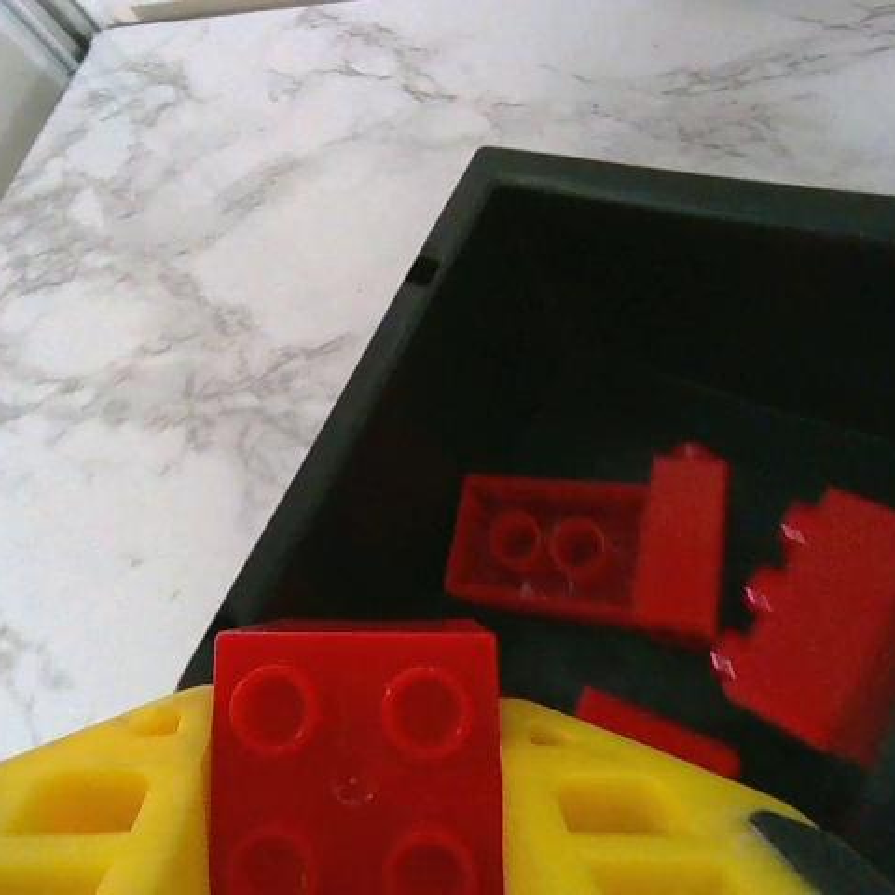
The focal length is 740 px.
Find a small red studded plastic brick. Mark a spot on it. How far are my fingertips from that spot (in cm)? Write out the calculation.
Where the fingertips would meet: at (356, 736), depth ≈ 9.3 cm
Small red studded plastic brick: at (358, 765), depth ≈ 6.5 cm
Ahead = object depth - fingertip depth = 6.5 - 9.3 = -2.8 cm
Right of the fingertips ≈ 0.0 cm
Down from the fingertips ≈ -0.8 cm
Total distance = √(ahead² + right² + down²) = √((-2.8)² + 0.0² + (-0.8)²) = 2.9 cm
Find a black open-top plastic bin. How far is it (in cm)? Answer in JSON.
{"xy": [595, 316], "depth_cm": 19.4}
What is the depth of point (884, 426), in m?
0.172
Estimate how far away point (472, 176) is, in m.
0.167
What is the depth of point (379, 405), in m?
0.158
